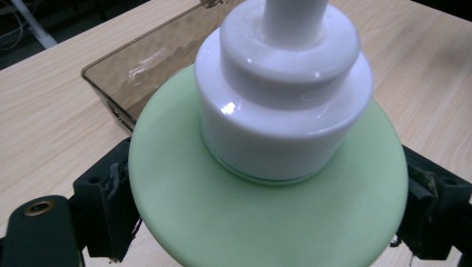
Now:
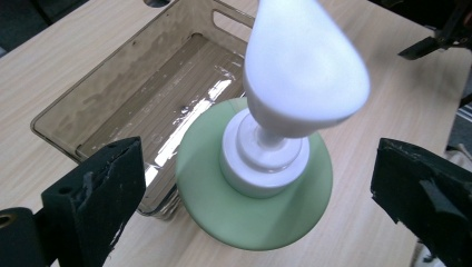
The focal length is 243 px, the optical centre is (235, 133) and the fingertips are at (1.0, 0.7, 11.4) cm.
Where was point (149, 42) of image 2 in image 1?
[202, 21]
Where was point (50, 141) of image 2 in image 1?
[94, 86]
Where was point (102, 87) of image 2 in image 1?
[152, 54]
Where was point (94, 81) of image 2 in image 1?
[145, 46]
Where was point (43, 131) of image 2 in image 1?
[91, 77]
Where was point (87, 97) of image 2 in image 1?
[137, 60]
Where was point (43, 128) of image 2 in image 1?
[92, 75]
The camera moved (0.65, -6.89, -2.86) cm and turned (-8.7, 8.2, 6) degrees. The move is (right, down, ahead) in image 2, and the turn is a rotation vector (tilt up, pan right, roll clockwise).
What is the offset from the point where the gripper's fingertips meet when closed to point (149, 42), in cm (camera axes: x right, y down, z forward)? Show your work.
In image 1: (202, 21)
Lens distortion: small
Corrected for the turn = (202, 21) rotated by (8.7, -8.2, -6) degrees = (146, -26)
Shift in y = -26 - 42 = -68 px
Pixels from centre = -26 - 133 = -159 px
Depth = (focal length × move down - pixels from centre × move ahead) / shift = (243 × (-6.89) - (-159) × (-2.86)) / (-68) = (-1674.27 - 454.74) / (-68) = -2129.01 / (-68) = 31.3 cm
Right of the camera ≈ -11.2 cm
Down from the camera ≈ -11.8 cm
From the fingertips = (right, down, depth) - fingertips = (-11.2, -11.8, 31.3) - (1.0, 0.7, 11.4) = (-12.2, -12.5, 19.9) cm
Is that point where the fingertips would close? no
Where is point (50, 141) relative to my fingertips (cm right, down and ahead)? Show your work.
In image 1: (94, 86)
Lens distortion: small
Corrected for the turn = (94, 86) rotated by (8.7, -8.2, -6) degrees = (29, 59)
Shift in y = 59 - 141 = -82 px
Pixels from centre = 59 - 133 = -74 px
Depth = (focal length × move down - pixels from centre × move ahead) / shift = (243 × (-6.89) - (-74) × (-2.86)) / (-82) = (-1674.27 - 211.64) / (-82) = -1885.91 / (-82) = 23.0 cm
Right of the camera ≈ -17.8 cm
Down from the camera ≈ 0.8 cm
From the fingertips = (right, down, depth) - fingertips = (-17.8, 0.8, 23.0) - (1.0, 0.7, 11.4) = (-18.8, 0.1, 11.6) cm
Is that point where the fingertips would close? no
